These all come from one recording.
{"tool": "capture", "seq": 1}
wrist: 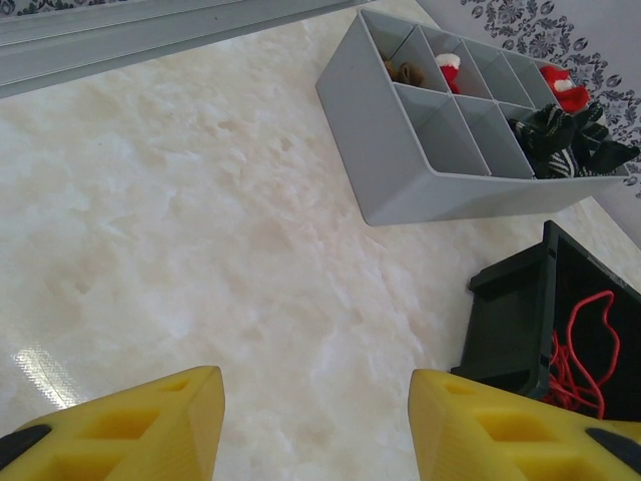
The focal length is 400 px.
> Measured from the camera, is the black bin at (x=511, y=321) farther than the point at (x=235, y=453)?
Yes.
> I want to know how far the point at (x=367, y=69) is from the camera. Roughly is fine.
0.30 m.
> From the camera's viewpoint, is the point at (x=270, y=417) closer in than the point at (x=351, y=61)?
Yes.
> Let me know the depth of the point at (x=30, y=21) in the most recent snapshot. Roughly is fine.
0.29 m.
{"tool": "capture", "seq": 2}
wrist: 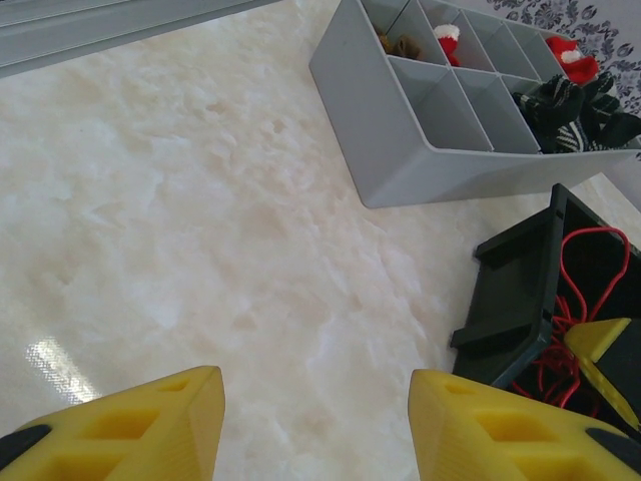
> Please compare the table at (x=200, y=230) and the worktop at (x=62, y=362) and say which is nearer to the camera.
The worktop.
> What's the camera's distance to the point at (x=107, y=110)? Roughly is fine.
0.25 m.
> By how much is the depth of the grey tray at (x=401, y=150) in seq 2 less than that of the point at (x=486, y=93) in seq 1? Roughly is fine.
0.08 m.
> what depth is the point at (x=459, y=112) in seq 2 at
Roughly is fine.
0.29 m.
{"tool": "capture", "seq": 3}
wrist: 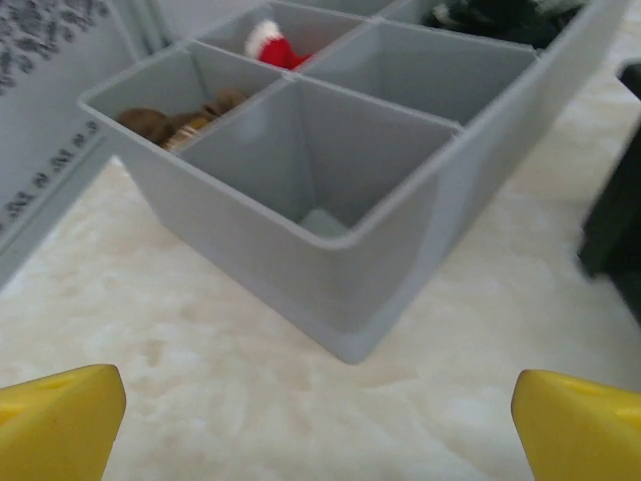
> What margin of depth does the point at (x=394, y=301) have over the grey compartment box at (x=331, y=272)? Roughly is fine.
0.04 m.
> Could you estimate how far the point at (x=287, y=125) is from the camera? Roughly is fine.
0.17 m.
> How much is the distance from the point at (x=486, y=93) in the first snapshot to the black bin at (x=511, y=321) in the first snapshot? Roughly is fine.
0.20 m.
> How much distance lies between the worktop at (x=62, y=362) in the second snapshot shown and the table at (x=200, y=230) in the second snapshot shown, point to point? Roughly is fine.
0.10 m.
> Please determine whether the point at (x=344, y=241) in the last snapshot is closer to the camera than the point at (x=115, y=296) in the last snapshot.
Yes.
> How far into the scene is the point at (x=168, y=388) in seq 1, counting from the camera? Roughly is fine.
0.08 m.
